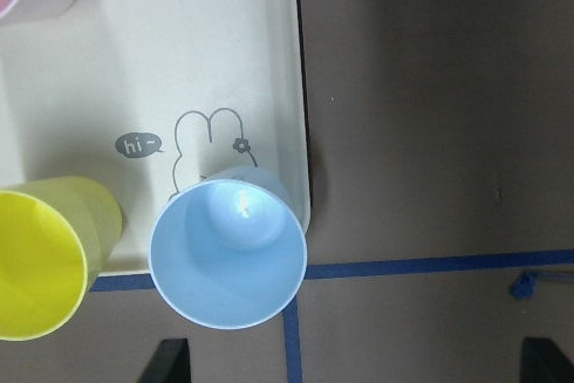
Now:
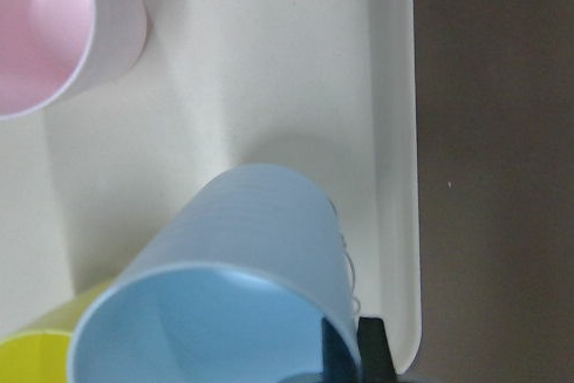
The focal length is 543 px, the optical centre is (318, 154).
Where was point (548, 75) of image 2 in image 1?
[405, 9]
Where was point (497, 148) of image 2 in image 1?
[367, 69]
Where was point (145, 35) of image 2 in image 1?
out of view
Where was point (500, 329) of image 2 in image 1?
[377, 216]
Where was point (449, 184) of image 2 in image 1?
[331, 99]
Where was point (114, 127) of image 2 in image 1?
[59, 56]
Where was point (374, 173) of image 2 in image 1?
[271, 91]
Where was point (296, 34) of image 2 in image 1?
out of view
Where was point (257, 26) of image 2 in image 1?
out of view
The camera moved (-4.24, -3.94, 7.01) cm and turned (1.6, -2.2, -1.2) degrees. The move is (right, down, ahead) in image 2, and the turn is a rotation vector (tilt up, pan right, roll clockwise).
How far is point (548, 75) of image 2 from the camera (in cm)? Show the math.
Same point in image 1: (405, 9)
Lens distortion: small
Without the rotation = (405, 9) rotated by (-1.6, 2.2, 1.2) degrees = (429, 26)
Shift in x = 429 - 548 = -119 px
Pixels from centre = 429 - 318 = 111 px
Depth = (focal length * move right - pixels from centre * move ahead) / shift = (543 * (-4.24) - 111 * 7.01) / (-119) = (-2302.32 - 778.11) / (-119) = -3080.43 / (-119) = 25.9 cm
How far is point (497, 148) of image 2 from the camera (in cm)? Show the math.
Same point in image 1: (367, 69)
Lens distortion: small
Without the rotation = (367, 69) rotated by (-1.6, 2.2, 1.2) degrees = (389, 85)
Shift in x = 389 - 497 = -108 px
Pixels from centre = 389 - 318 = 71 px
Depth = (focal length * move right - pixels from centre * move ahead) / shift = (543 * (-4.24) - 71 * 7.01) / (-108) = (-2302.32 - 497.71) / (-108) = -2800.03 / (-108) = 25.9 cm
